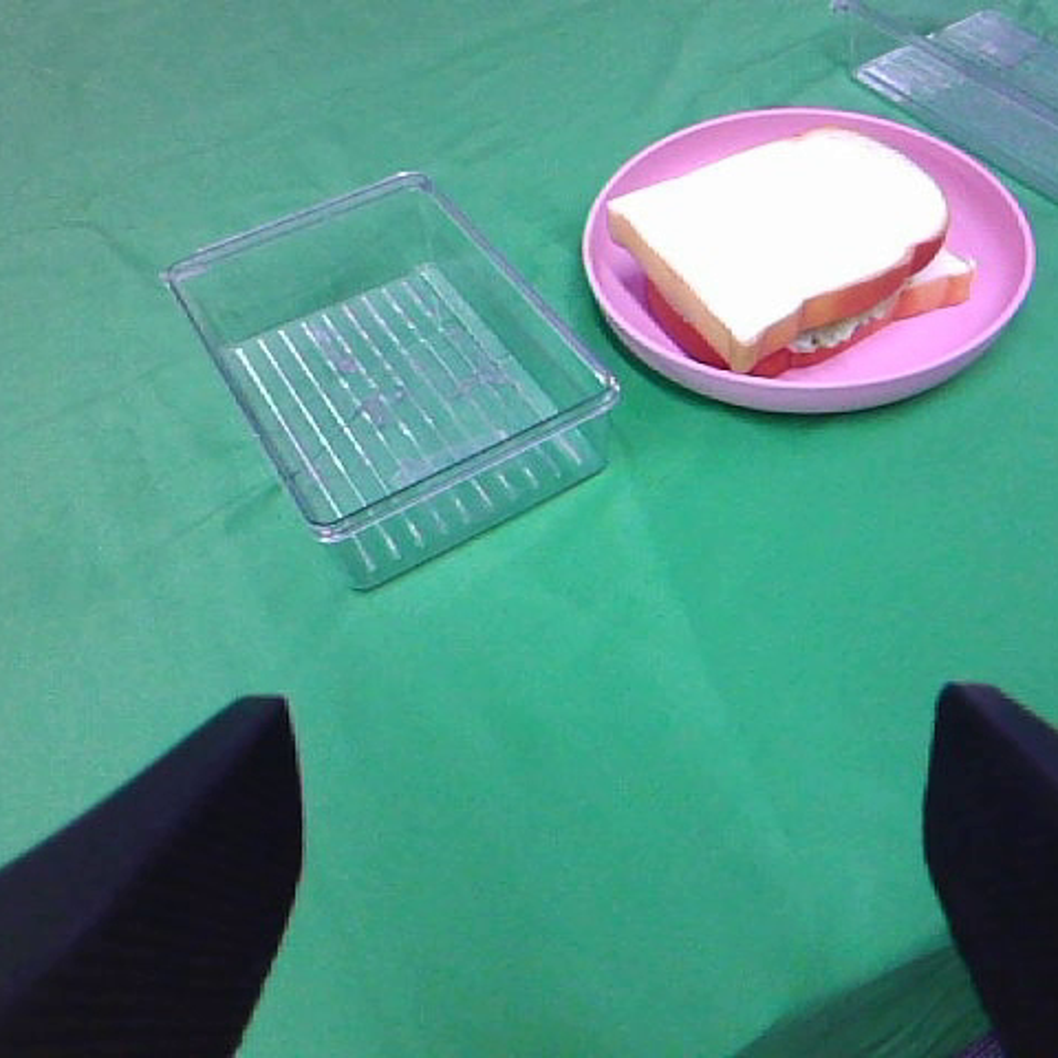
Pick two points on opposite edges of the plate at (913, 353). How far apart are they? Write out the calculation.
Actual size ≈ 20.7 cm
Edges: (585, 260), (1032, 260)
Apparent size = 1032 - 585 = 447 px
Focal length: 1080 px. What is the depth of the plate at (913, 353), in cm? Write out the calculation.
Distance from the camera = focal length · actual size / apparent size = 1080 · 20.7 / 447 = 50.0 cm
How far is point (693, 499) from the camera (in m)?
0.46
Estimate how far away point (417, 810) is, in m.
0.38
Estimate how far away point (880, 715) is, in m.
0.39
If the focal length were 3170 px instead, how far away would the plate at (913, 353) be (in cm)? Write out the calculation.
Distance from the camera = focal length · actual size / apparent size = 3170 · 20.7 / 447 = 146.8 cm
